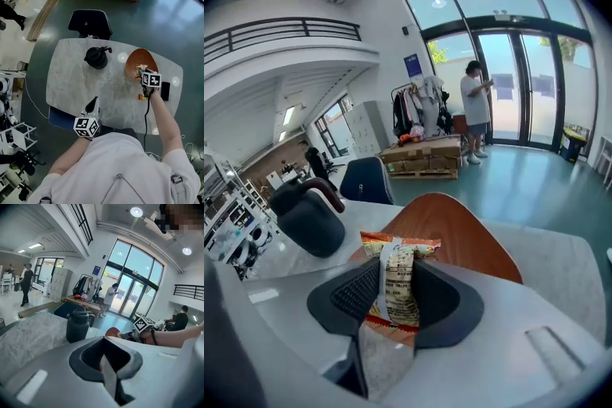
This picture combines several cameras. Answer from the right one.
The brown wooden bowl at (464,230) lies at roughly 0.2 meters from the camera.
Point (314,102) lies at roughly 2.6 meters from the camera.
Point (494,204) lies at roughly 1.2 meters from the camera.
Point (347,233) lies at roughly 0.3 meters from the camera.
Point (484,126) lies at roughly 1.5 meters from the camera.
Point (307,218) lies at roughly 0.2 meters from the camera.
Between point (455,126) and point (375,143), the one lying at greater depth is point (375,143).
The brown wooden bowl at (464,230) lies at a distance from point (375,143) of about 3.2 meters.
